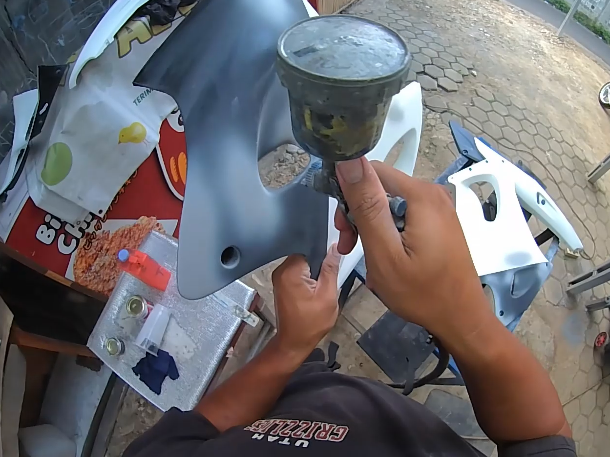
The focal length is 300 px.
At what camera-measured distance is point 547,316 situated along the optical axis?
1455 millimetres

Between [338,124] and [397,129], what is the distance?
0.391 metres

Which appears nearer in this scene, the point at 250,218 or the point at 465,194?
the point at 250,218

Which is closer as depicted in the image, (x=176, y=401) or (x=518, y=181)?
(x=176, y=401)

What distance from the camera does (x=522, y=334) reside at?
145.9 centimetres

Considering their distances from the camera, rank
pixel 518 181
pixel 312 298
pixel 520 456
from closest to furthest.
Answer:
pixel 520 456
pixel 312 298
pixel 518 181

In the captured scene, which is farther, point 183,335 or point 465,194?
point 465,194

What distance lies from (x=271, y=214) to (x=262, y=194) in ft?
0.079

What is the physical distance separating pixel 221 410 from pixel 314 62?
42.6 cm

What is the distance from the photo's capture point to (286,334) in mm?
368

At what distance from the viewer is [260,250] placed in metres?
0.302

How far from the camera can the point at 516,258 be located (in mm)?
822

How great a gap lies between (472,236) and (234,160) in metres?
0.883

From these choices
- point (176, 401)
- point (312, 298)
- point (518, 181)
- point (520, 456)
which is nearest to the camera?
point (520, 456)

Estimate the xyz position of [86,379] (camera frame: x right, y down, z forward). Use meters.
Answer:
(-1.257, 0.789, 1.185)

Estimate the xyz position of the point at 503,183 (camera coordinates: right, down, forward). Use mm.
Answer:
(703, -178, 897)

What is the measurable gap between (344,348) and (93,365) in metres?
1.424

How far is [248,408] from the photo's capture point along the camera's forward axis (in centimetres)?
35.6

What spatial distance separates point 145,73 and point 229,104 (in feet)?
0.333

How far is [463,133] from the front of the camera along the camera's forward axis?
43.17 inches

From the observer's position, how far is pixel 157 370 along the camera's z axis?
0.776m

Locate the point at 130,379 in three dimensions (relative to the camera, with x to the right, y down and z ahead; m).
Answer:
(-0.588, 0.470, 0.766)

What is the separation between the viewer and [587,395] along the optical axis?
3.602 ft
